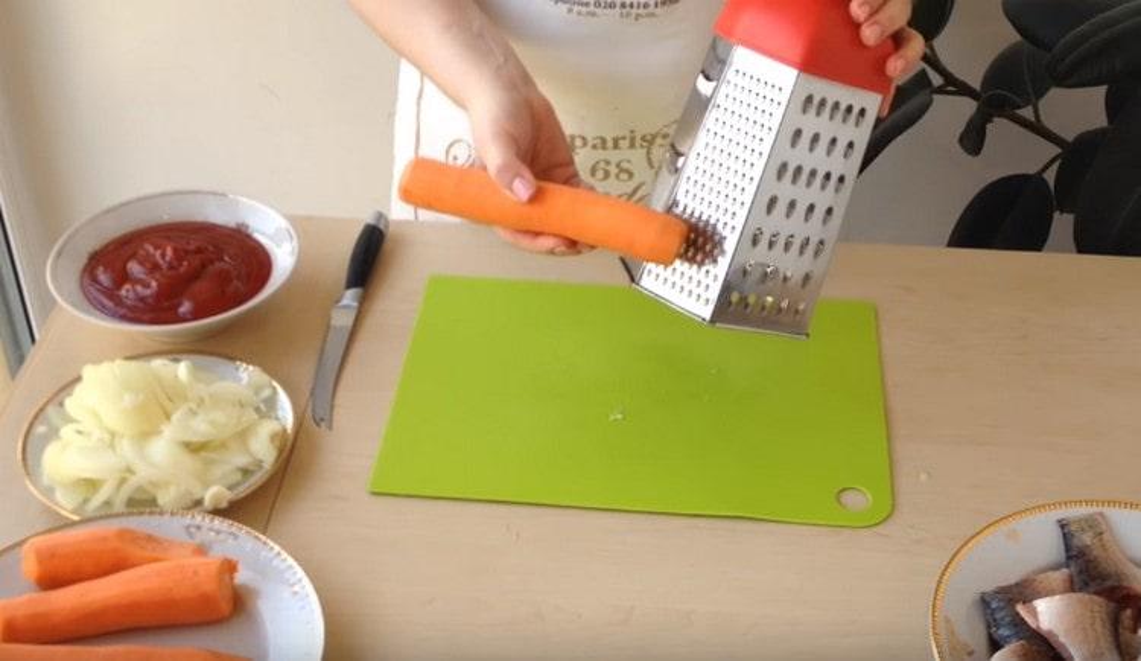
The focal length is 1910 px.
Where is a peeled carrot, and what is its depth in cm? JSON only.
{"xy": [545, 210], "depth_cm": 118.3}
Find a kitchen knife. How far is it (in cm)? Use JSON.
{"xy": [346, 317], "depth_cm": 129.6}
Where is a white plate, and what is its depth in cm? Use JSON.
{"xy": [58, 415], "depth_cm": 119.9}
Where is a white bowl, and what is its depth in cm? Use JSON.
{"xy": [169, 212], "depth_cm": 134.9}
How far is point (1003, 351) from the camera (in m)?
1.281
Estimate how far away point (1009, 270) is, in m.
1.360
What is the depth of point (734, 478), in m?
1.179
